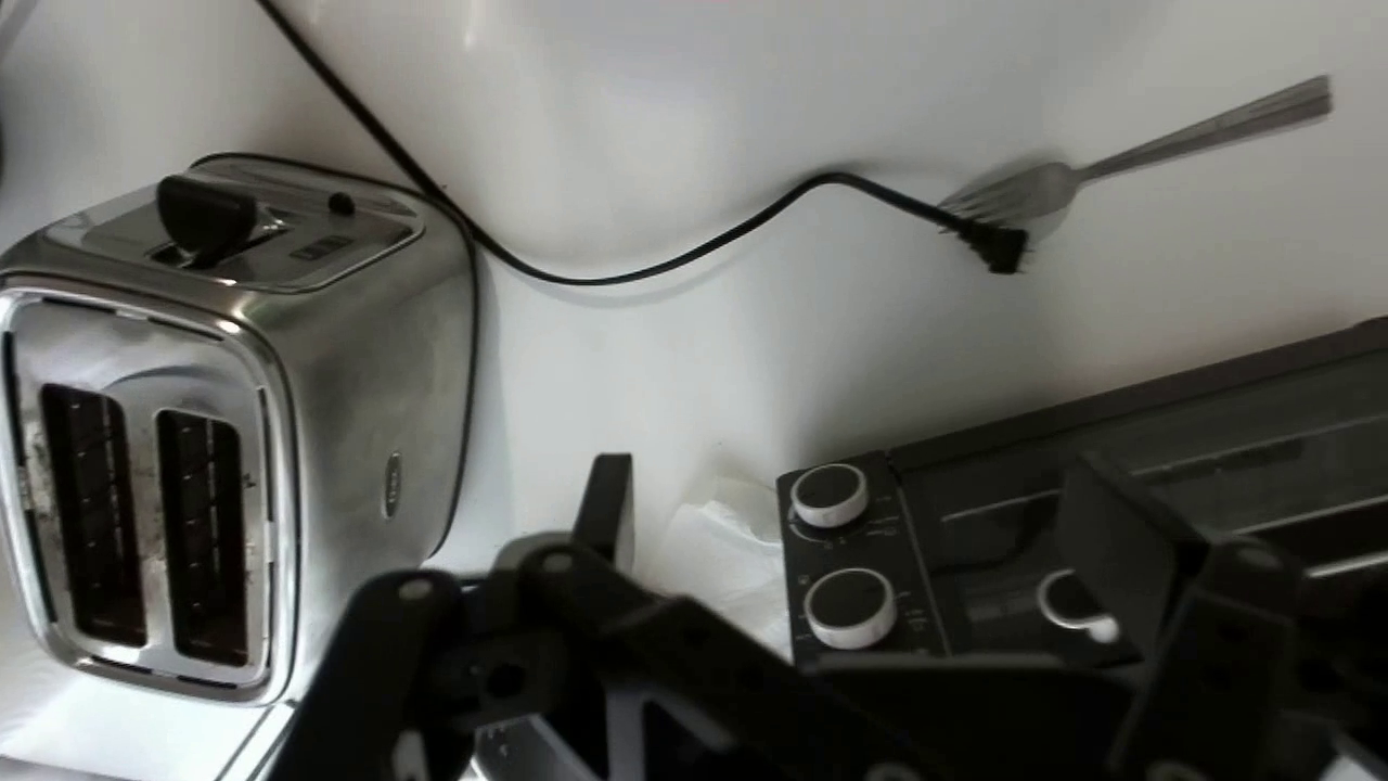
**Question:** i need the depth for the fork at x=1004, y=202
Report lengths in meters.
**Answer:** 0.445 m

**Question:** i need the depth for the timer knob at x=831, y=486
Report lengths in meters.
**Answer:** 0.457 m

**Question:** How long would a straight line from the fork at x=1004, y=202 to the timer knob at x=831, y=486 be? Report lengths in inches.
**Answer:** 7.4 in

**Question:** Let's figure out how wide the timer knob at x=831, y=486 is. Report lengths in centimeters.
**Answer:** 4.2 cm

